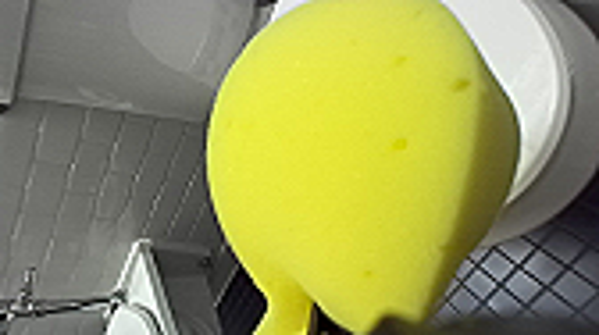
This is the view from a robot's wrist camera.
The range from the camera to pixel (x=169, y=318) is 82.1 centimeters.
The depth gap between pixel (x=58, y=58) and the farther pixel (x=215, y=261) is 73.6 centimeters.
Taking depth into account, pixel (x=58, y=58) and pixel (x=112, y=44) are 9.0 centimeters apart.
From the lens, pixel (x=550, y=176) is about 24.4 centimeters away.
